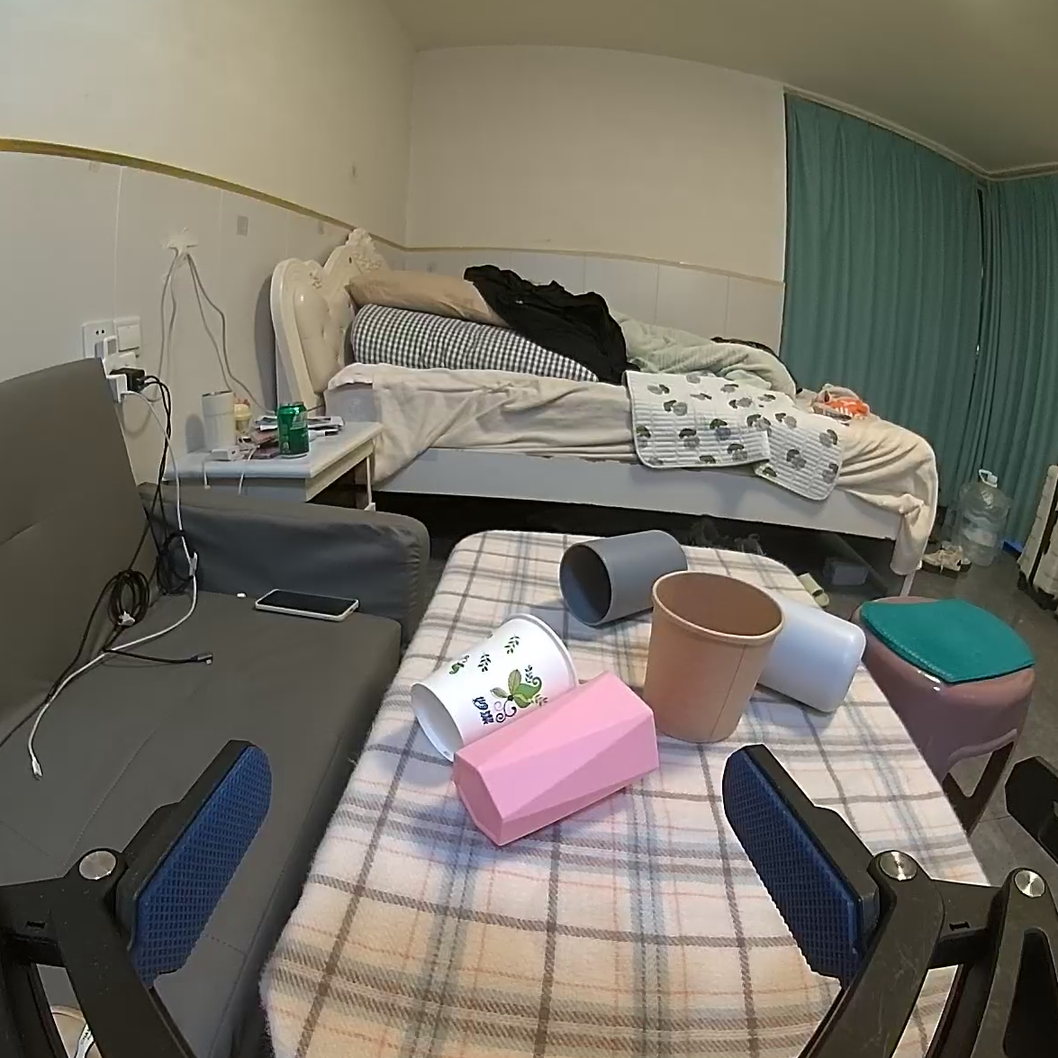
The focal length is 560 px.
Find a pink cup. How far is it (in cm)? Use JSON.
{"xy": [557, 760], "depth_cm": 25.8}
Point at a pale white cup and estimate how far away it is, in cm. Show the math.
Pixel: (522, 666)
Edge pixels: (420, 725), (561, 641)
Size in the image = sqrt((561 - 420)^2 + (725 - 641)^2) = 164 px
Actual size: about 10.0 cm
Distance from the camera = focal length * actual size / size in the image = 560 * 10.0 / 164 = 34.1 cm
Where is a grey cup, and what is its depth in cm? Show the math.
Pixel: (607, 577)
Edge pixels: (561, 587), (686, 567)
Size in the image = sqrt((686 - 561)^2 + (587 - 567)^2) = 127 px
Actual size: about 11.5 cm
Distance from the camera = focal length * actual size / size in the image = 560 * 11.5 / 127 = 50.7 cm
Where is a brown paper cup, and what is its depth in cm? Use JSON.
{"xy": [718, 682], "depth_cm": 31.4}
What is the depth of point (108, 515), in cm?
74.9
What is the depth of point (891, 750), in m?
0.318
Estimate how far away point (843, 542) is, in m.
1.943
